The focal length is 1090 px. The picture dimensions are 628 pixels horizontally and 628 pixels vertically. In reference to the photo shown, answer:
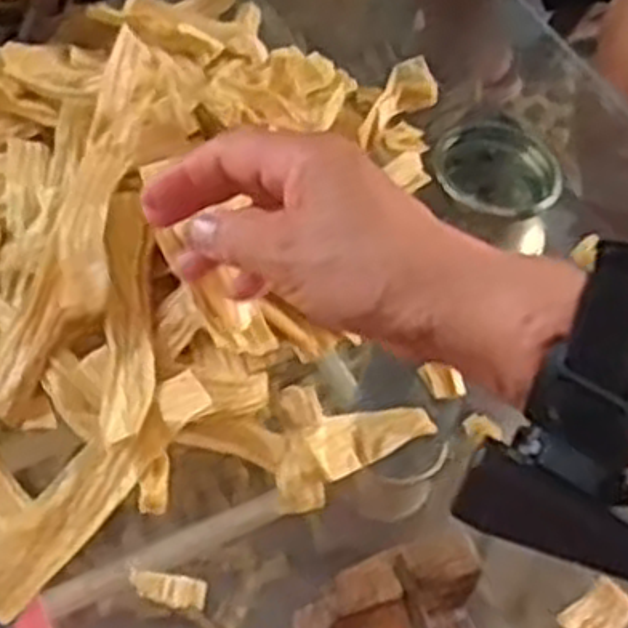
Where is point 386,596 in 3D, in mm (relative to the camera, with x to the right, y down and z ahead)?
(25, 98, 396)

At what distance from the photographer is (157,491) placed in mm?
451

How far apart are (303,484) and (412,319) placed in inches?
4.98

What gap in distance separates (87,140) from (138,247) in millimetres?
75

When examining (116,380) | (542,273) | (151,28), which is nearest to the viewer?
(542,273)

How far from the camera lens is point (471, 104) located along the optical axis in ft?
4.25

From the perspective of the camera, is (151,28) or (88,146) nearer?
(88,146)

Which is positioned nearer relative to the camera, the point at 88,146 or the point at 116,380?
the point at 116,380

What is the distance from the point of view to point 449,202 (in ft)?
2.01

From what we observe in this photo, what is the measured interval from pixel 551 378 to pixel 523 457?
1.60 inches

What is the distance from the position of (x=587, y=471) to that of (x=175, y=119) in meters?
0.28

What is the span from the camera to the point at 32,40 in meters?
0.59

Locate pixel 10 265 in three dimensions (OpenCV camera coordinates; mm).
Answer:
(-143, -23, 505)

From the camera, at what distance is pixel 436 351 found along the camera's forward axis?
1.230 ft

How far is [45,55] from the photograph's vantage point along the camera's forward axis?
1.907 ft

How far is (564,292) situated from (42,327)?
0.23 m

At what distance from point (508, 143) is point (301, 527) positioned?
1.376 feet

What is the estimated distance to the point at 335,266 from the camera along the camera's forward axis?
14.62 inches

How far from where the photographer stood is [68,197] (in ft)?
1.65

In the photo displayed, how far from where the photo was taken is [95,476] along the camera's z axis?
1.496 ft

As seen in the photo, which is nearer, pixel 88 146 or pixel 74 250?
pixel 74 250

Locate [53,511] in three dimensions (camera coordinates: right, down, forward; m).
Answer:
(-0.106, 0.080, 0.446)

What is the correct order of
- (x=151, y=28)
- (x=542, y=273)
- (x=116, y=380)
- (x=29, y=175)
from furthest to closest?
(x=151, y=28) > (x=29, y=175) > (x=116, y=380) > (x=542, y=273)
